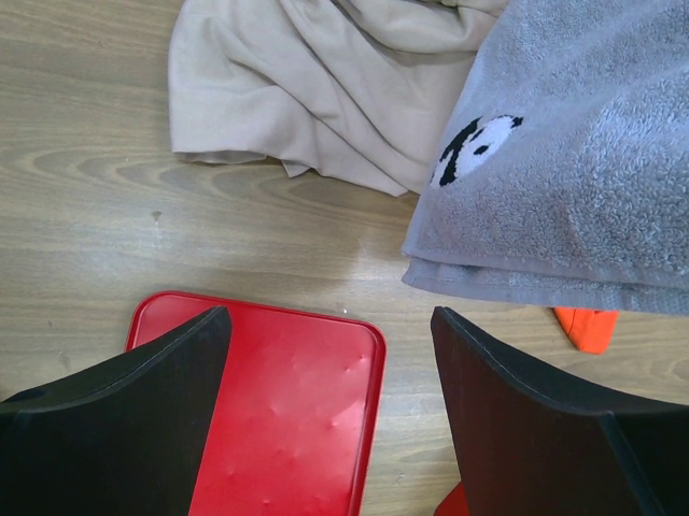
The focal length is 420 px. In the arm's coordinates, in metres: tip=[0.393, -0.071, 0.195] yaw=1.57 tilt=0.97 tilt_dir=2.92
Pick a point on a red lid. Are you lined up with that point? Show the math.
Red lid: pixel (287, 450)
Going straight down, the gripper lands at: (266, 301)
Error right in the image ≈ 0.017 m
Error up in the image ≈ -0.114 m
Image right, in the arm's axes = (cos(yaw), sin(yaw)) = (cos(1.57), sin(1.57)) = (0.001, 1.000)
Image up, in the arm's axes = (-sin(yaw), cos(yaw)) = (-1.000, 0.001)
Move = error right × image right + error up × image up = 0.017 × (0.001, 1.000) + (-0.114) × (-1.000, 0.001) = (0.114, 0.017) m
Target = tip + move = (0.393, -0.071) + (0.114, 0.017) = (0.507, -0.054) m
Length of the move = √(0.114² + 0.017²) = 0.115 m
Lined up (within 0.02 m)? 0.115 ≥ 0.02, so no
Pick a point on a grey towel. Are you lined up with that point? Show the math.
Grey towel: pixel (553, 204)
Going straight down, the gripper lands at: (266, 301)
Error right in the image ≈ 0.064 m
Error up in the image ≈ 0.036 m
Image right, in the arm's axes = (cos(yaw), sin(yaw)) = (cos(1.57), sin(1.57)) = (0.001, 1.000)
Image up, in the arm's axes = (-sin(yaw), cos(yaw)) = (-1.000, 0.001)
Move = error right × image right + error up × image up = 0.064 × (0.001, 1.000) + 0.036 × (-1.000, 0.001) = (-0.036, 0.064) m
Target = tip + move = (0.393, -0.071) + (-0.036, 0.064) = (0.357, -0.007) m
Length of the move = √((-0.036)² + 0.064²) = 0.073 m
Lined up (within 0.02 m)? 0.073 ≥ 0.02, so no
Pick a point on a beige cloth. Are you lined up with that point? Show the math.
Beige cloth: pixel (342, 88)
Going straight down, the gripper lands at: (266, 301)
Error right in the image ≈ 0.051 m
Error up in the image ≈ 0.158 m
Image right, in the arm's axes = (cos(yaw), sin(yaw)) = (cos(1.57), sin(1.57)) = (0.001, 1.000)
Image up, in the arm's axes = (-sin(yaw), cos(yaw)) = (-1.000, 0.001)
Move = error right × image right + error up × image up = 0.051 × (0.001, 1.000) + 0.158 × (-1.000, 0.001) = (-0.158, 0.051) m
Target = tip + move = (0.393, -0.071) + (-0.158, 0.051) = (0.235, -0.020) m
Length of the move = √((-0.158)² + 0.051²) = 0.166 m
Lined up (within 0.02 m)? 0.166 ≥ 0.02, so no
